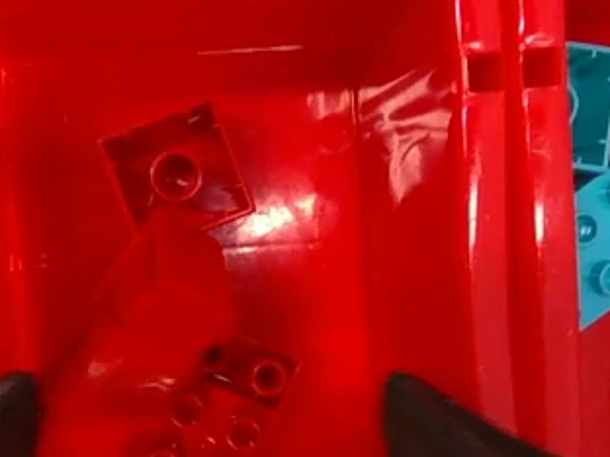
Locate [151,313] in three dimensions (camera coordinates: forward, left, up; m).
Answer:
(0.173, 0.035, -0.019)

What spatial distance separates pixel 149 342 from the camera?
0.178 meters

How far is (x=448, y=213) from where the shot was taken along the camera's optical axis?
0.156 meters

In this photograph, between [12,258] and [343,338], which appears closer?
[12,258]

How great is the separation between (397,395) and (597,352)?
0.115 meters

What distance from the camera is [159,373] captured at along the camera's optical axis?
7.23 inches

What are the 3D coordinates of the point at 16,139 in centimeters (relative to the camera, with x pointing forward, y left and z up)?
(20.0, 7.7, 2.4)

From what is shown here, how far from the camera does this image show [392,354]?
0.200 metres

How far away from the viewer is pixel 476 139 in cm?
14.9

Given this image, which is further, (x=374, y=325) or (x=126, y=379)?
(x=374, y=325)

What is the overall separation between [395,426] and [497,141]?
2.20 inches

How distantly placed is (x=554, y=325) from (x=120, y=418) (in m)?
0.103

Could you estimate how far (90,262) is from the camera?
8.23 inches

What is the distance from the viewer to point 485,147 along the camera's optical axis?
0.489 feet

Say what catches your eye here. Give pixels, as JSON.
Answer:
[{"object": "square red brick", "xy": [178, 166]}]

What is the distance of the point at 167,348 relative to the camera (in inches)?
7.08

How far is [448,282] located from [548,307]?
0.019 meters

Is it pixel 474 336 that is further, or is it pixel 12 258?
pixel 12 258
